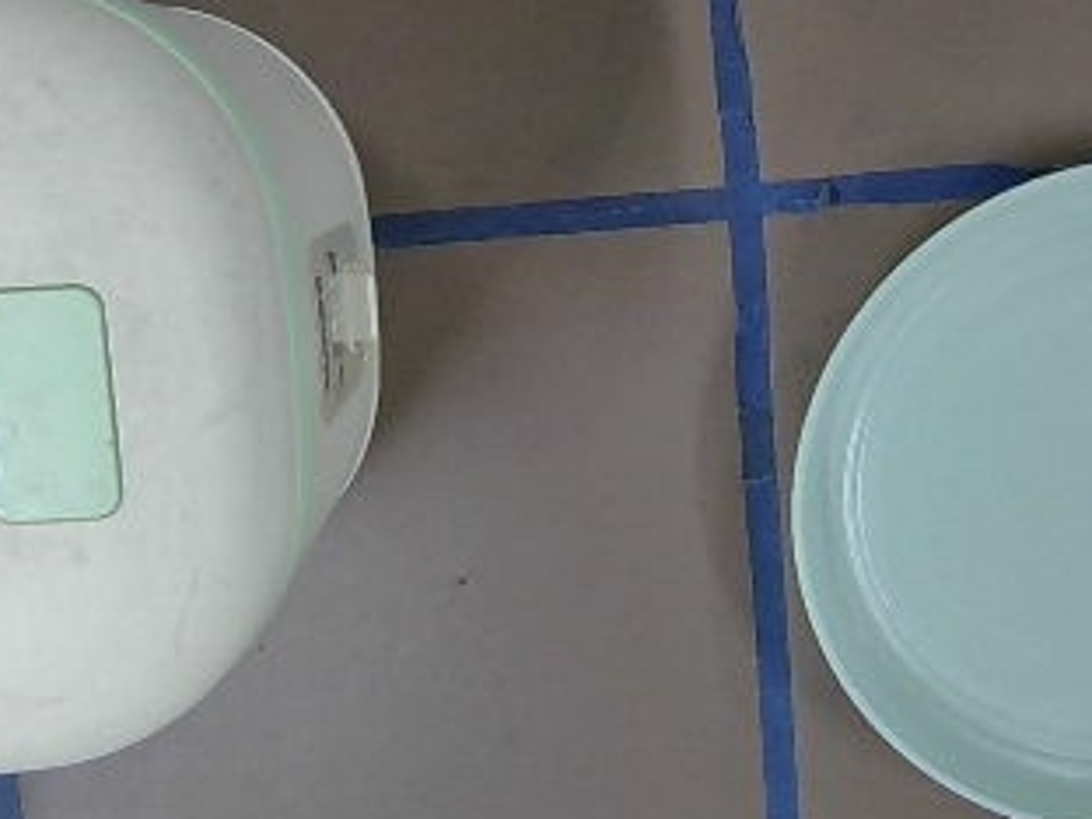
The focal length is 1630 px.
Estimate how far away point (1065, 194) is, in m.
0.458
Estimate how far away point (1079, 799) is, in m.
0.491
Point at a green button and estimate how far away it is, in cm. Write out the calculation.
Location: (33, 334)
Opposite edges: (32, 287), (57, 520)
Size in pixels = √((57 - 32)² + (520 - 287)²) = 234 px
True size ≈ 4.5 cm
Distance = focal length · true size / size in pixels = 1630 · 4.5 / 234 = 31.3 cm
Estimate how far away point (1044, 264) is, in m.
0.469
